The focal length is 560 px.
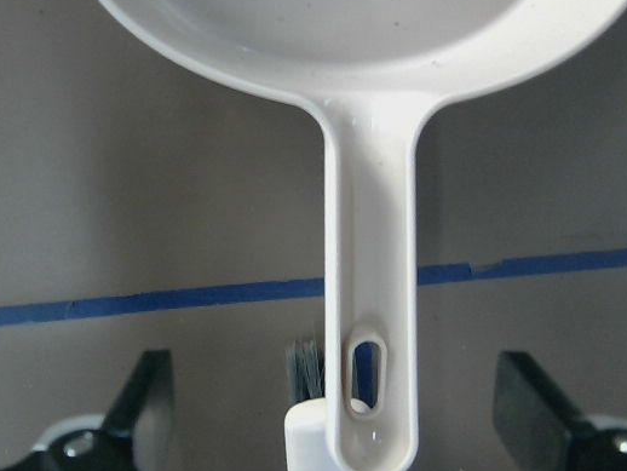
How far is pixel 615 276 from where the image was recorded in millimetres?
281

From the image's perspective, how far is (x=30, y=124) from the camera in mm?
229

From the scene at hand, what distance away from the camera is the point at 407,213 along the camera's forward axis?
0.631 feet

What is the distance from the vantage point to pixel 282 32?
23.4 cm

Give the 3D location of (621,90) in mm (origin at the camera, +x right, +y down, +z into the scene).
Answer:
(140, -66, 260)

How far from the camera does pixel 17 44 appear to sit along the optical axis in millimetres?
221

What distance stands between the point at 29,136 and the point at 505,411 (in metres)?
0.21

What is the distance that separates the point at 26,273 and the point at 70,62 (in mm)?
94

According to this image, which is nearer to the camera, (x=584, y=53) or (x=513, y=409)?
(x=513, y=409)

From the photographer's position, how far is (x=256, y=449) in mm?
278

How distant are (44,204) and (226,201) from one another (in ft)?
0.26

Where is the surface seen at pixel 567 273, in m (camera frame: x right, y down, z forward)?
(0.123, 0.018, 0.277)

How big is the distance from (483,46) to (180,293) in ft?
0.56

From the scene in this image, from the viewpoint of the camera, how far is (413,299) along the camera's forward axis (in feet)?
0.65

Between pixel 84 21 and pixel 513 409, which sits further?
pixel 84 21

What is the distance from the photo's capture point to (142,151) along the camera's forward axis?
0.786 ft

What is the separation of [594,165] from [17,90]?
258 mm

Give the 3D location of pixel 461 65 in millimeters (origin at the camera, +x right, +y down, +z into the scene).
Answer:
(63, -72, 239)

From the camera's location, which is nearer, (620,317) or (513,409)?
(513,409)

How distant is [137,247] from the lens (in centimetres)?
24.9

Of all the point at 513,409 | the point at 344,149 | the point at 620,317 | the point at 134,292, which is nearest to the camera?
the point at 513,409

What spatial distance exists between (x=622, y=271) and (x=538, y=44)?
0.12m

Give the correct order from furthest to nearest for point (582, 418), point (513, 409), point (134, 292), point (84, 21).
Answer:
point (134, 292)
point (84, 21)
point (513, 409)
point (582, 418)
